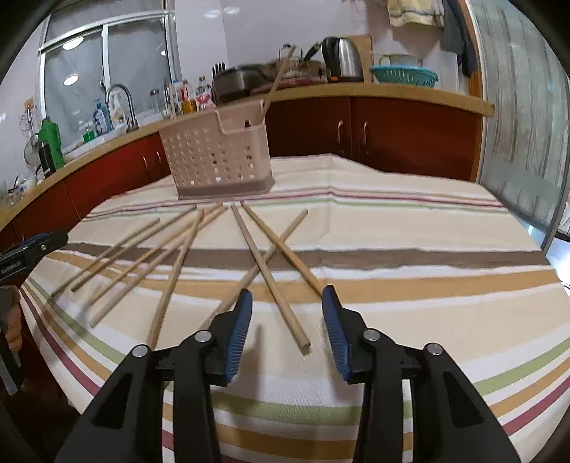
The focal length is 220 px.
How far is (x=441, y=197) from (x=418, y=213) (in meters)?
0.08

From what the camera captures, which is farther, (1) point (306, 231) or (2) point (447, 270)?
(1) point (306, 231)

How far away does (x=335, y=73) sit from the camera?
61.2 centimetres

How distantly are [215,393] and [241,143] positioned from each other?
29.8 cm

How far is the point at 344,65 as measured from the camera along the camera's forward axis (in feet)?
1.92

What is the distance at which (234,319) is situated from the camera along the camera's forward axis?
0.303ft

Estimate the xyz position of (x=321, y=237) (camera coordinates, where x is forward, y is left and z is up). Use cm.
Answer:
(22.3, -3.7, 0.3)

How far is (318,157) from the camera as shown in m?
0.52

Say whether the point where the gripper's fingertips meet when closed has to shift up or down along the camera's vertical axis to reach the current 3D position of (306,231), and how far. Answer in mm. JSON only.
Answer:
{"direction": "up", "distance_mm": 47}

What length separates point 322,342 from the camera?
0.432ft

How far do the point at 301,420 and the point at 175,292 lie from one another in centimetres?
15.5

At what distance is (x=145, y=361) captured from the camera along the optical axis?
2.32 inches

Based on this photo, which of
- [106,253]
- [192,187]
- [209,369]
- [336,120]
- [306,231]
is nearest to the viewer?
[209,369]

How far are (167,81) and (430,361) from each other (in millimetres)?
1683

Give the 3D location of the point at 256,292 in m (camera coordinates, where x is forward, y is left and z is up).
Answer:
(0.175, 0.024, -0.042)

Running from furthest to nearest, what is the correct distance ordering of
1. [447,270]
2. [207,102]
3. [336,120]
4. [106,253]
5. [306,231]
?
[207,102] → [336,120] → [106,253] → [306,231] → [447,270]

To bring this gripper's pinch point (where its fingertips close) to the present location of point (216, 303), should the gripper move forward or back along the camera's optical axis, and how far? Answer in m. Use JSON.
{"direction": "forward", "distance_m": 0.040}

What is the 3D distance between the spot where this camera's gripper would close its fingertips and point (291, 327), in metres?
0.03

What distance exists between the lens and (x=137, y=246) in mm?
260

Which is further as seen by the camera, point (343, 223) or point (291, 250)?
point (343, 223)

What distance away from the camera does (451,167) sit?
17.21 inches

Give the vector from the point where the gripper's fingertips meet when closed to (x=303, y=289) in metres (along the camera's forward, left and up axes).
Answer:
(0.042, -0.013, -0.002)

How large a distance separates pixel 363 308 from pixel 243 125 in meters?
0.32

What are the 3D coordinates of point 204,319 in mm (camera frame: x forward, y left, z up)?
(156, 64, -62)

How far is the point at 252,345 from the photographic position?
0.444 feet

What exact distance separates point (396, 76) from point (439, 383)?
933 mm
